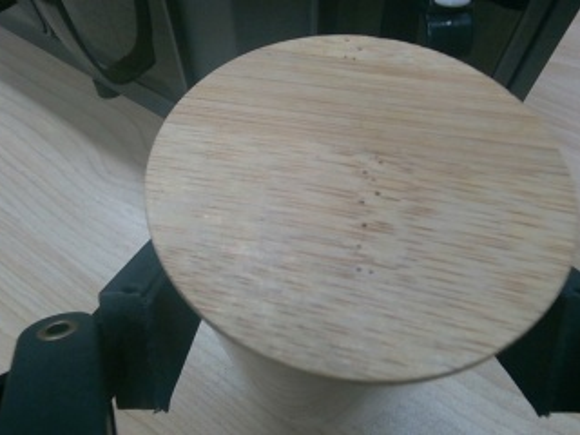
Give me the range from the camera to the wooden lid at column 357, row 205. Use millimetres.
Around 61 mm.

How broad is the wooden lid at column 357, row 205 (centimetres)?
Just about 6.6 cm.

